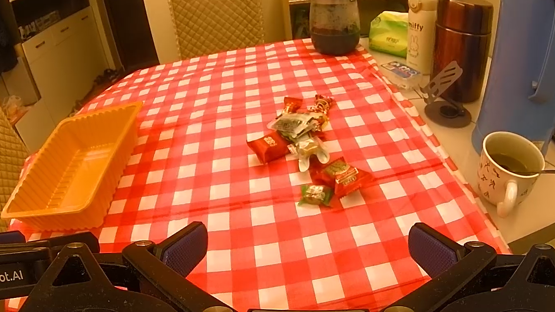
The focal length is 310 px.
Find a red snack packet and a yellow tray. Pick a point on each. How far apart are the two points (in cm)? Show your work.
Red snack packet: at (270, 147), depth ≈ 43.7 cm
Yellow tray: at (66, 190), depth ≈ 42.3 cm
Difference across the image ≈ 38.5 cm
Depth difference = 43.7 - 42.3 = 1.4 cm
Total distance = sqrt(difference across the image^2 + depth difference^2) = sqrt(38.5^2 + 1.4^2) = 38.5 cm
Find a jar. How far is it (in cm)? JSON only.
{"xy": [334, 13], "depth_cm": 68.4}
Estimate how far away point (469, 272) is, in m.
0.071
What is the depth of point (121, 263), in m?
0.078
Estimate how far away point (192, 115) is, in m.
0.574
